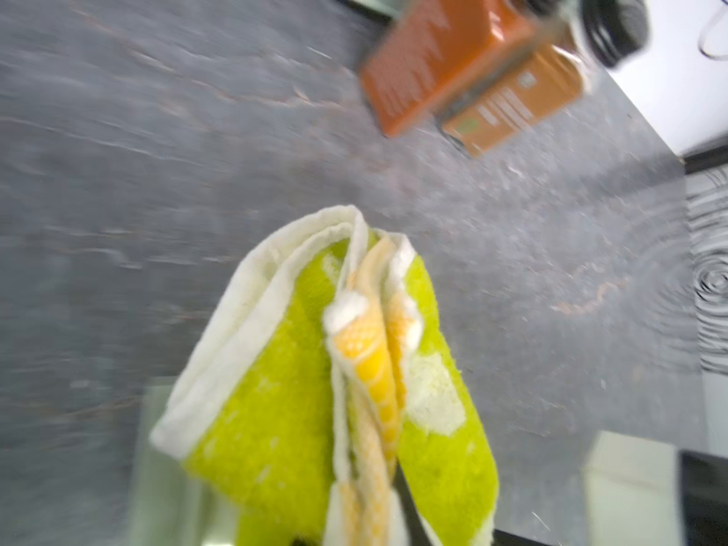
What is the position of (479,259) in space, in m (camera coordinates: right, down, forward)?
(0.085, -0.009, 0.228)

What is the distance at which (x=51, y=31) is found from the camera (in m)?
0.112

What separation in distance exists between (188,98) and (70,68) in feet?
0.128

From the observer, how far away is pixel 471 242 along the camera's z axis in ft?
0.740

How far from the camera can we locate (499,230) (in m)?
0.245

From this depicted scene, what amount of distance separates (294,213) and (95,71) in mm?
92

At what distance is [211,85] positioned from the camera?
14.0cm

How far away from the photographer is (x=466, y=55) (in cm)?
13.5

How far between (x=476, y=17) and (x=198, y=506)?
0.710 feet

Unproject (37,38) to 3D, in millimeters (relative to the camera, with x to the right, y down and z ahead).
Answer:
(-120, -81, 110)

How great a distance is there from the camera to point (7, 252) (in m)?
0.100

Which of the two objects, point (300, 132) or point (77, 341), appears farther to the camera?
point (300, 132)

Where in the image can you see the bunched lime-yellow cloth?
[282,406]

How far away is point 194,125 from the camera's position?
135 millimetres

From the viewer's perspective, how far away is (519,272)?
25.5 centimetres

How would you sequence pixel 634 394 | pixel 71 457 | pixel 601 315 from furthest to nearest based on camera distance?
pixel 634 394, pixel 601 315, pixel 71 457

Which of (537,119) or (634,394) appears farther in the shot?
(634,394)

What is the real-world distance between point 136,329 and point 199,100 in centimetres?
9.6
